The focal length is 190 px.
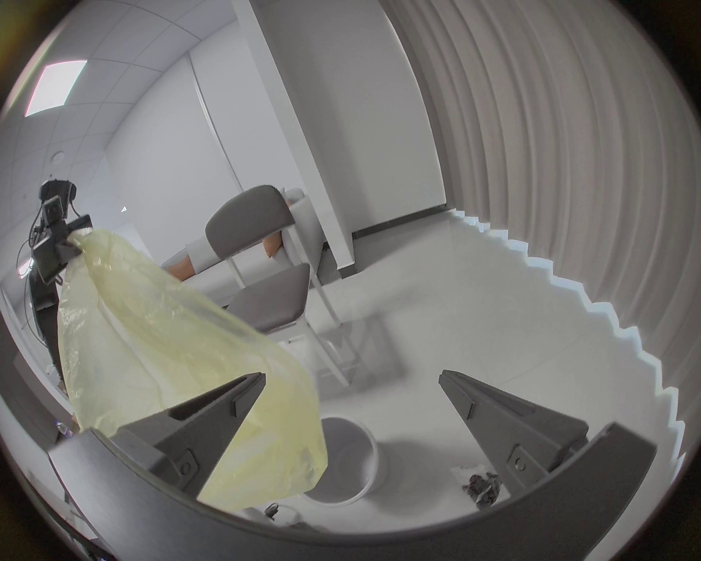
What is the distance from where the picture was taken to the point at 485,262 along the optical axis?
3.381ft

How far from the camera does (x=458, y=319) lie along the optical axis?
0.796 meters

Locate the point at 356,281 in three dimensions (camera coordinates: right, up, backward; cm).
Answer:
(4.4, 0.2, -137.0)

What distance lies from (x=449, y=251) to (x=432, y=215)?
33.71 inches

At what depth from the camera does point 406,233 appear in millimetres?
1752

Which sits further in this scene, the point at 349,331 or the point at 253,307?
the point at 349,331

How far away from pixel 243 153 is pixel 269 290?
176.8 centimetres

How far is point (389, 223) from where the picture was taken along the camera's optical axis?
195.9 centimetres

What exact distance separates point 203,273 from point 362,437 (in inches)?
84.37

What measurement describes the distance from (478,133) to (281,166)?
1710 millimetres

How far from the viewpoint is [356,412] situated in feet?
2.034

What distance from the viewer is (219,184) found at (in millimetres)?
1678

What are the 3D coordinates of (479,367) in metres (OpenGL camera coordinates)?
(0.480, -0.321, -0.579)

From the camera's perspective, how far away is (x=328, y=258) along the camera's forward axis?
188.9 centimetres

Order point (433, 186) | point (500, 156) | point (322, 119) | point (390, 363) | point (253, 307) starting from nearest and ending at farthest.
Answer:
point (253, 307) < point (390, 363) < point (500, 156) < point (322, 119) < point (433, 186)

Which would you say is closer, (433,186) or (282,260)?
(282,260)

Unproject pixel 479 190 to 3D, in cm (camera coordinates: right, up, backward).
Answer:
(97.7, 68.5, -118.0)

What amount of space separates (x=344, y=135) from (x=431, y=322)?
5.728 ft

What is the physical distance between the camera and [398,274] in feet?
4.118

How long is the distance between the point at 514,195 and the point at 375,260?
109.1 centimetres

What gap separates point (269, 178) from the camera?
169.3 centimetres

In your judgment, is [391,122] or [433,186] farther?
[433,186]

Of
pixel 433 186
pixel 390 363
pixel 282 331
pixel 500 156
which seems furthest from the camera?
pixel 433 186
